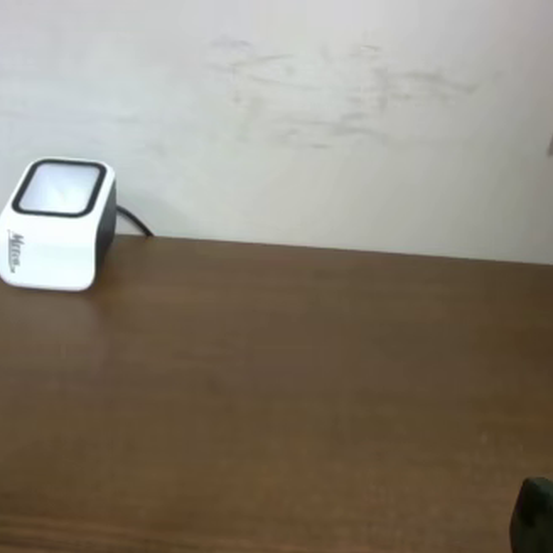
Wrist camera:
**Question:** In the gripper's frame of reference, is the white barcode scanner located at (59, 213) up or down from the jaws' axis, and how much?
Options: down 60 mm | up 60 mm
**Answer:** down 60 mm

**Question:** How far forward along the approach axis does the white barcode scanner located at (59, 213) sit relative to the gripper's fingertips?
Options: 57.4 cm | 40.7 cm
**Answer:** 40.7 cm

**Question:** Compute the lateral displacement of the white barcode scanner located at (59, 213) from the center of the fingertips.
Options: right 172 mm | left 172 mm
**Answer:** left 172 mm

